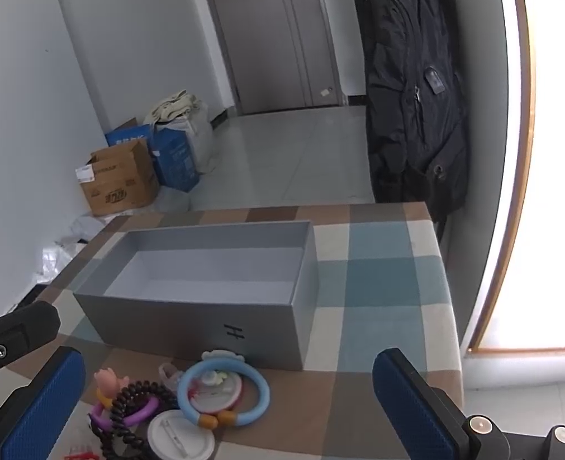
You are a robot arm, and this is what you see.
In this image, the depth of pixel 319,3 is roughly 204 centimeters.
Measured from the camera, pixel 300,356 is 22 centimeters away.
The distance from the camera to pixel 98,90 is 131 centimeters.
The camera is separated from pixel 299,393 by 21 centimeters.
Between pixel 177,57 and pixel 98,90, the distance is 81 centimeters.
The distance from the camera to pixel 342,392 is 21 centimeters.
